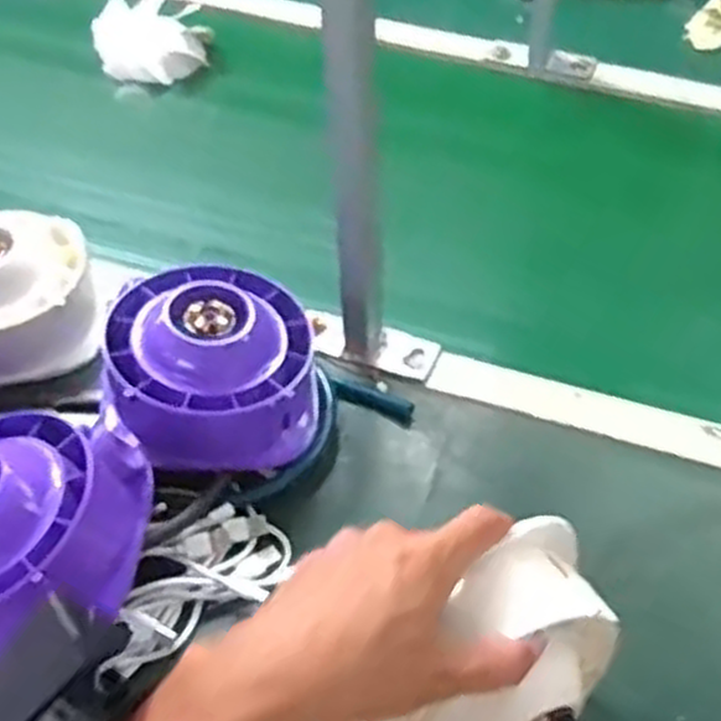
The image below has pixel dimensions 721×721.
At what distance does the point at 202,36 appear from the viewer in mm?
983

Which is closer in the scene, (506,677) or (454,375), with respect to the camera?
(506,677)

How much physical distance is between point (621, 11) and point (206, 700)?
38.43 inches

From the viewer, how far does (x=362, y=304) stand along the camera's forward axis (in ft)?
2.08

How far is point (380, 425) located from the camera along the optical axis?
24.93 inches

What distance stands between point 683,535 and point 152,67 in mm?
705

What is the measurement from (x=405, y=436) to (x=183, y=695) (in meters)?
0.33

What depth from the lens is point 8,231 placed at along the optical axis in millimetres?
694

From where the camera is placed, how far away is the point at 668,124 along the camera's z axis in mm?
1076

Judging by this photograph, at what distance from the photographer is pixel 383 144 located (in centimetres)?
71.8

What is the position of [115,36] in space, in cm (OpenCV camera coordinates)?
(-24.1, -31.6, 99.0)

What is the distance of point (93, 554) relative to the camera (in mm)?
502

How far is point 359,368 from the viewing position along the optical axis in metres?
0.67

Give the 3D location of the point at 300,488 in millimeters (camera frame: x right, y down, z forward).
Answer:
(-39, 86, 603)

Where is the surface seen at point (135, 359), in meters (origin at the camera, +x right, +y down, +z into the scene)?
(-0.136, 0.002, 0.576)

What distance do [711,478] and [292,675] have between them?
0.38m

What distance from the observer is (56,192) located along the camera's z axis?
3.341ft

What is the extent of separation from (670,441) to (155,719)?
415 millimetres

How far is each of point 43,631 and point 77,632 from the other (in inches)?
0.53
